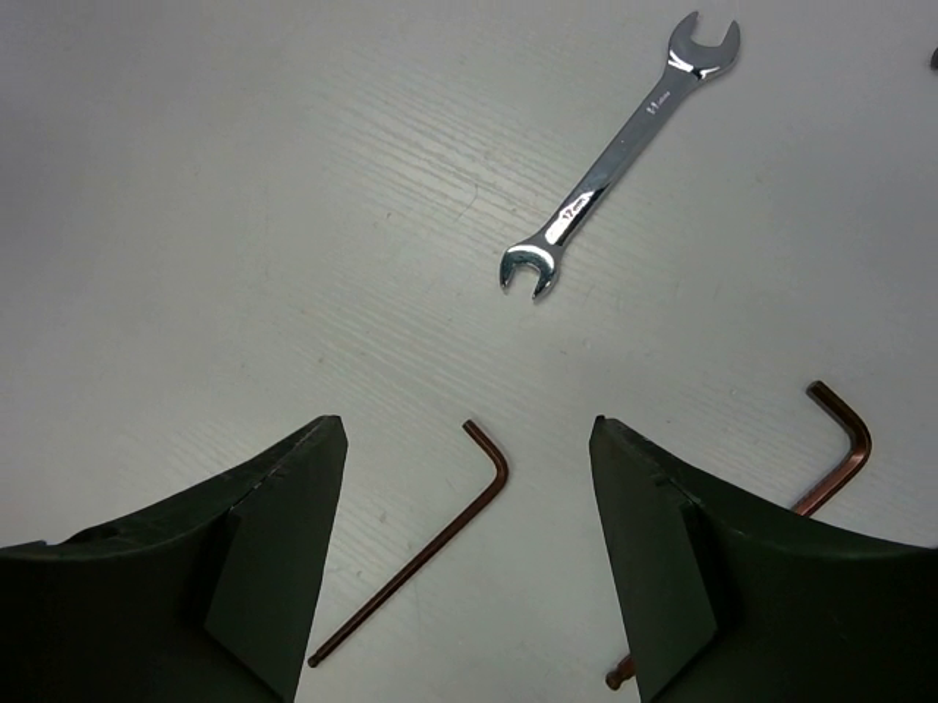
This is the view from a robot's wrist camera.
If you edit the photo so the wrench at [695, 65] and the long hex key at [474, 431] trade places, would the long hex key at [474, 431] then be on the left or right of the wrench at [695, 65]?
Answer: right
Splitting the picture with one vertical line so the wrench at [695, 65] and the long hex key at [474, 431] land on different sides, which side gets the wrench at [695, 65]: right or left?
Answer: right
